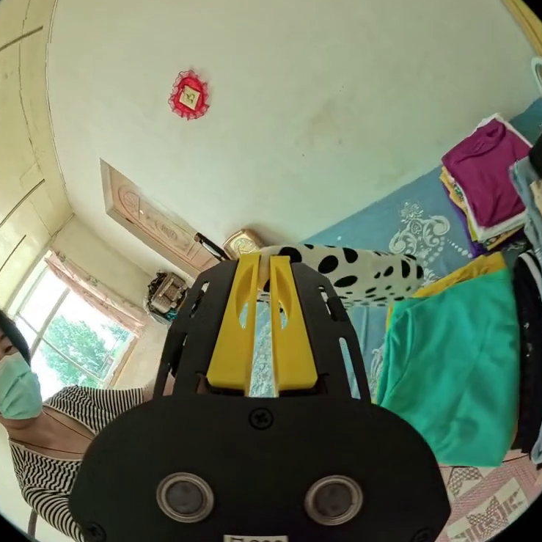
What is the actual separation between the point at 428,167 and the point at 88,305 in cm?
471.9

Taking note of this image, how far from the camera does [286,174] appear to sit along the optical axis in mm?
1121

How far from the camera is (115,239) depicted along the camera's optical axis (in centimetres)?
290.9

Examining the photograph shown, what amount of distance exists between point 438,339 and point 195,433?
49.4 centimetres

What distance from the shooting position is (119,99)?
35.43 inches

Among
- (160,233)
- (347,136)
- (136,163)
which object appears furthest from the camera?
(160,233)

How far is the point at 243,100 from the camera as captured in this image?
82.5 centimetres

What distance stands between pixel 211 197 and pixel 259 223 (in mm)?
429

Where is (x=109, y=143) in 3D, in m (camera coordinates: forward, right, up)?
(1.282, -1.462, 1.143)

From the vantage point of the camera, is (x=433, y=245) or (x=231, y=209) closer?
(x=433, y=245)

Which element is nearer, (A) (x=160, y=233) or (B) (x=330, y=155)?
(B) (x=330, y=155)

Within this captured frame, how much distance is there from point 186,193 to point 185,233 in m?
0.732

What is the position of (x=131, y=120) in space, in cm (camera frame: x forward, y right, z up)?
(105.0, -102.8, 110.3)

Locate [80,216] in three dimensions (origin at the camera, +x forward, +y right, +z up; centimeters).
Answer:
(280.0, -364.2, 98.9)

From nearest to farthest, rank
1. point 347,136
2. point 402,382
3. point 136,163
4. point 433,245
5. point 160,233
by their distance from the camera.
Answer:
1. point 402,382
2. point 433,245
3. point 347,136
4. point 136,163
5. point 160,233

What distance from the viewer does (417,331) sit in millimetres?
383

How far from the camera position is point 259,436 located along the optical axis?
0.043m

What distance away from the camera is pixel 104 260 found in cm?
302.4

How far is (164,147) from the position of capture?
1204mm

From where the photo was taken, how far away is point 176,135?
1.095 metres

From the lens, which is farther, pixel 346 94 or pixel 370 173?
pixel 370 173

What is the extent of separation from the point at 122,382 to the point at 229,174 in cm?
378.1

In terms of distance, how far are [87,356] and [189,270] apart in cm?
257.2
